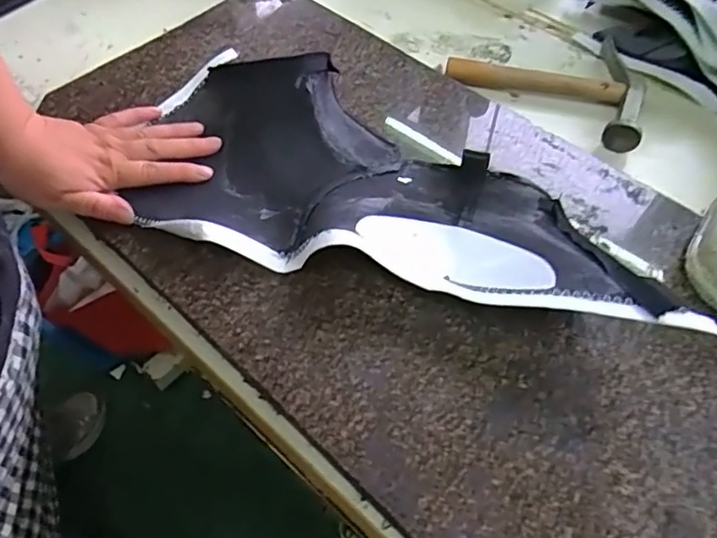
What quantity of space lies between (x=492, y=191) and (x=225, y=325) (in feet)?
0.753

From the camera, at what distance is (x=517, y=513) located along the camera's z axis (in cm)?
34.8

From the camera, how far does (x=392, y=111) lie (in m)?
0.545

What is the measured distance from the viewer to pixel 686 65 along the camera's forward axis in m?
0.615

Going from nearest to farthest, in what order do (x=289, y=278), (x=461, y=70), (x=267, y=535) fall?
(x=289, y=278), (x=461, y=70), (x=267, y=535)

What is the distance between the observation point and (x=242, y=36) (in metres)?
0.594

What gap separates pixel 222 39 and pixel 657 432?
519 millimetres

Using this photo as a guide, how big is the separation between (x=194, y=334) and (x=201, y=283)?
3.8 cm

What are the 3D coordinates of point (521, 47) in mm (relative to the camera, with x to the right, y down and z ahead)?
(179, -243, 638)

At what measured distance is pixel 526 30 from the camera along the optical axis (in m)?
0.648

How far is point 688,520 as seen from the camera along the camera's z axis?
0.353 meters

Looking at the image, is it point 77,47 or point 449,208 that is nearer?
point 449,208

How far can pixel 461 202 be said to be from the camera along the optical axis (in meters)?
0.463

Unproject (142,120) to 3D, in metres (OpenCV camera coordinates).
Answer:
(-0.189, -0.130, 0.495)

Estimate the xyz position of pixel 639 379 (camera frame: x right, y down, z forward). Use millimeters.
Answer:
(189, 74, 401)

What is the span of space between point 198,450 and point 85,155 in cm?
82.9

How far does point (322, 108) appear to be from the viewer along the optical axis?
0.493 metres

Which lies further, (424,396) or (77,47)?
(77,47)

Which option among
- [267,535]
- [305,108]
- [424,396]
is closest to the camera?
[424,396]

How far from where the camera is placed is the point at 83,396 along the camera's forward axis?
113.1 centimetres

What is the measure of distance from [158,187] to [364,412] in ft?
0.796

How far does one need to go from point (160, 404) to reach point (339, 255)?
87.3 centimetres

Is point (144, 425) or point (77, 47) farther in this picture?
point (144, 425)
